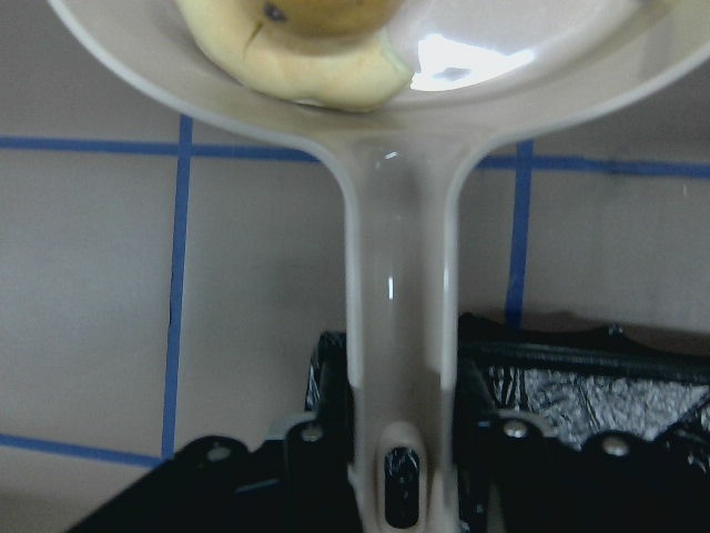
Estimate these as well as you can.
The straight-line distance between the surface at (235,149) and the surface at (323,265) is 10.5 cm.
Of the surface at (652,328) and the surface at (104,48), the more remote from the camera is the surface at (652,328).
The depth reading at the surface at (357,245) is 15.0 cm.
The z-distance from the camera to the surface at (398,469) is 15.0 cm.
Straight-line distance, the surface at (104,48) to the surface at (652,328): 33.7 cm.
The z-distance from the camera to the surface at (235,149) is 37.2 cm.
